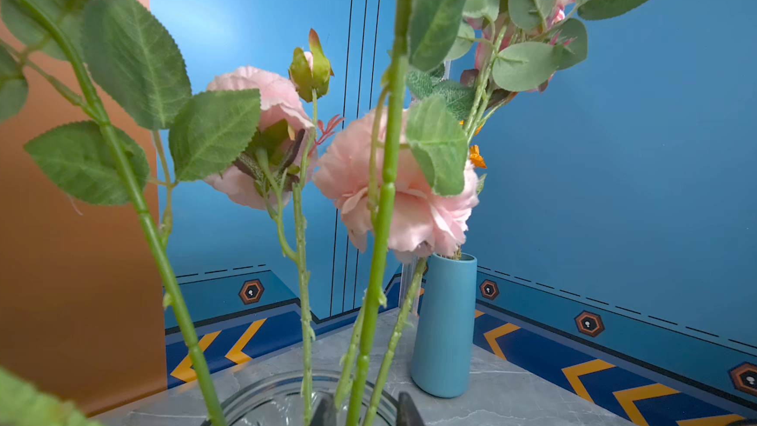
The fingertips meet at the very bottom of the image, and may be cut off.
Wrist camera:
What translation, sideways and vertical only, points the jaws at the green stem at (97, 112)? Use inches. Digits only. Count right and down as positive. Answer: [-4.3, -3.1]
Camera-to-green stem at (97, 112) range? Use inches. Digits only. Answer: 4.8
